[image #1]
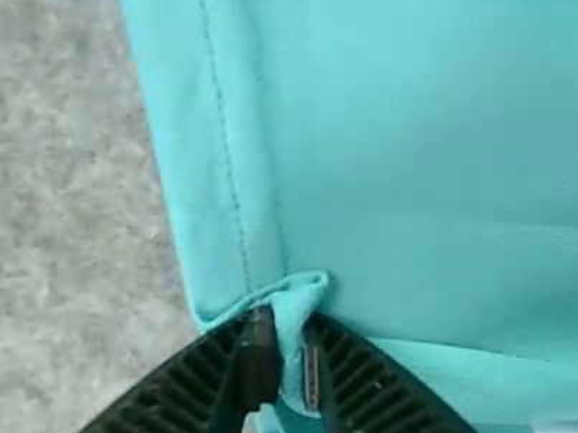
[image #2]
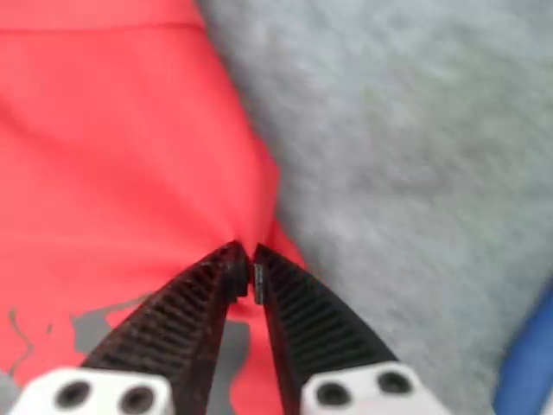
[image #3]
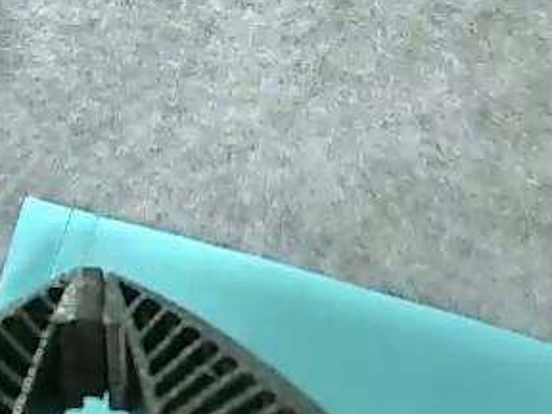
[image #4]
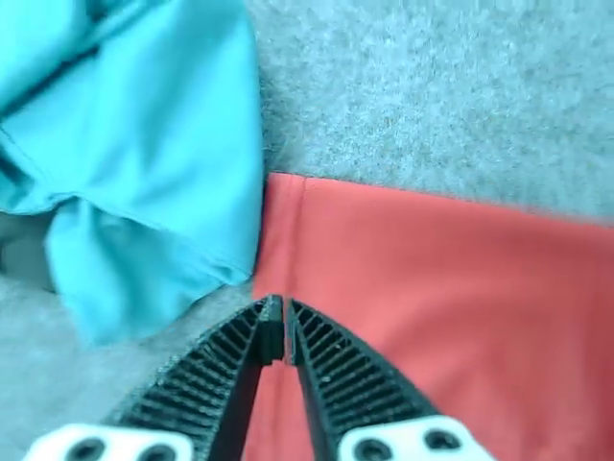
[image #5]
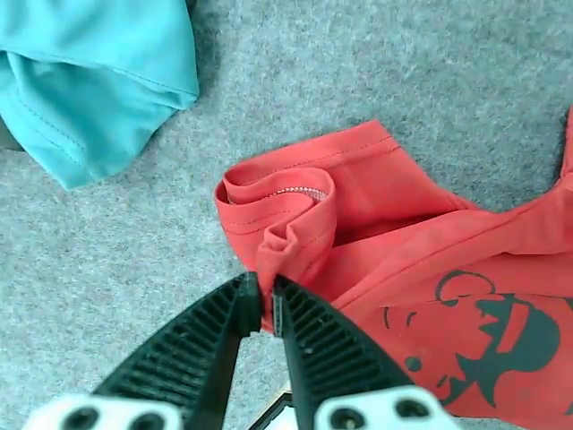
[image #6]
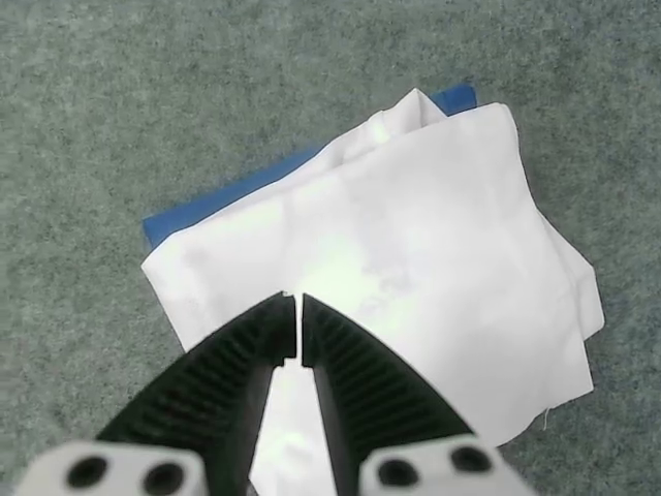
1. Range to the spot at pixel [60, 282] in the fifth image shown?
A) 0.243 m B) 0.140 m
A
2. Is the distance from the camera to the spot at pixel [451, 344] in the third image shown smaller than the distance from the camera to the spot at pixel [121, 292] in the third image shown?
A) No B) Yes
A
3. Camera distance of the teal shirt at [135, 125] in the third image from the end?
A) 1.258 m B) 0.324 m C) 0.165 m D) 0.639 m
C
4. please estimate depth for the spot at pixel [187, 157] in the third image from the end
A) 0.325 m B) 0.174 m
B
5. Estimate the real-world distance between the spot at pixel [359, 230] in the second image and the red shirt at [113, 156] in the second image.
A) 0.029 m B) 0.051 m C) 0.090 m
C
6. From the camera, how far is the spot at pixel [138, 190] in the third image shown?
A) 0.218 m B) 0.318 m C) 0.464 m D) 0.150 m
A
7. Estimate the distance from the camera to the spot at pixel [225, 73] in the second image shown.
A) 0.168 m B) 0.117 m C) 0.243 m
B
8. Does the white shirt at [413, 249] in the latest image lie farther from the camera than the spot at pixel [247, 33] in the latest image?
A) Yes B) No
B
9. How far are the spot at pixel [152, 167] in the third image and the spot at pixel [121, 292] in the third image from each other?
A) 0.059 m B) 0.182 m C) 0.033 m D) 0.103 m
D
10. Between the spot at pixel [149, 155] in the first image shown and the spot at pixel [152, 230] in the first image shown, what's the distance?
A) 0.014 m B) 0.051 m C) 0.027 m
A
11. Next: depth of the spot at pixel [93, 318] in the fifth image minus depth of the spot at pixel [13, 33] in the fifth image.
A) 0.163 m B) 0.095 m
B
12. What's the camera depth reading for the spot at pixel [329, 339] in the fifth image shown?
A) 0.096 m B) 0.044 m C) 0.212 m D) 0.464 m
A
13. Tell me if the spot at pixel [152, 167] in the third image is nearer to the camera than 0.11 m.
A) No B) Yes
A
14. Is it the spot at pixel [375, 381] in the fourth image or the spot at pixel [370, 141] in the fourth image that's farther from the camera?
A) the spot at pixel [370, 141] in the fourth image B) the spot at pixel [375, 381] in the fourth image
A
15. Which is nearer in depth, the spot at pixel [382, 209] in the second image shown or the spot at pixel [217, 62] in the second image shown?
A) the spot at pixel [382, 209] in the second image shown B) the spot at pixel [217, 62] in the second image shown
B
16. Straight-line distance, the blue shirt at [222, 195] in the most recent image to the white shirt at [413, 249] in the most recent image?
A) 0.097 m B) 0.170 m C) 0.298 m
A
